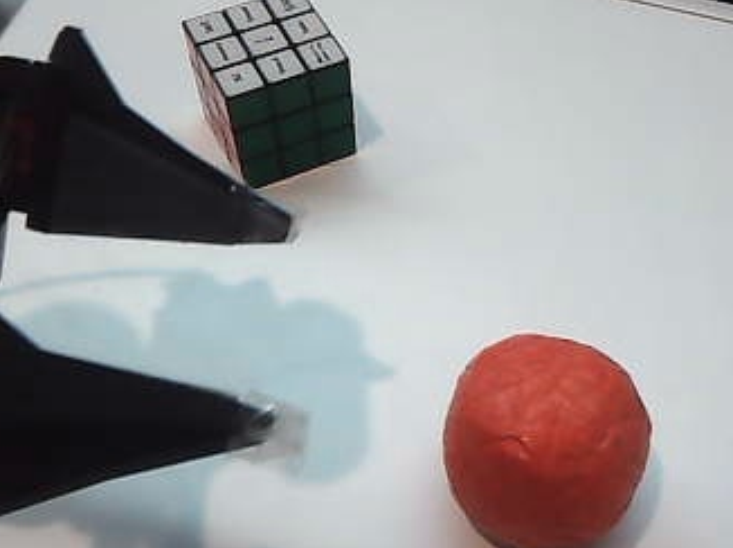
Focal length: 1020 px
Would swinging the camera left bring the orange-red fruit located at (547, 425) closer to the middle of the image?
no
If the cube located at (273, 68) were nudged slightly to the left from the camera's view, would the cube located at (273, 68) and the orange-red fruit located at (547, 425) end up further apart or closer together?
further apart
